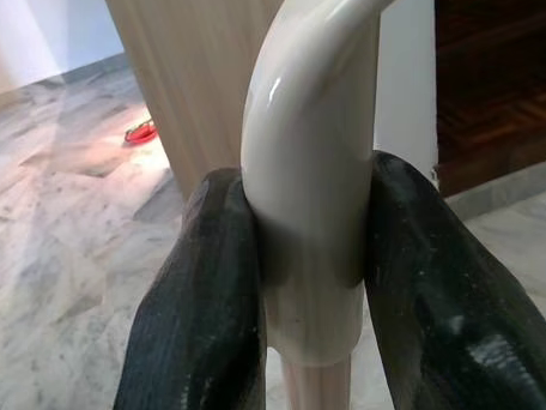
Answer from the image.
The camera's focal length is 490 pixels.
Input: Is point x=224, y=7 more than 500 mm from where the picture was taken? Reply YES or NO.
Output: YES
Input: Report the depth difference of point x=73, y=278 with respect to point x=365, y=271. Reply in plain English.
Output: 1230 mm more distance.
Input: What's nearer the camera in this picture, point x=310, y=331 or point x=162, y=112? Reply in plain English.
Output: point x=310, y=331
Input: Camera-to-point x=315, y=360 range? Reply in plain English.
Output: It's 105 mm away.
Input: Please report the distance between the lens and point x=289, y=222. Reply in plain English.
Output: Somewhere near 76 mm.
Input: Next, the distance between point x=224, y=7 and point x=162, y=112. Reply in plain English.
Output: Around 304 mm.
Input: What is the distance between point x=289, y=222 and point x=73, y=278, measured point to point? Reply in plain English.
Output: Roughly 1368 mm.
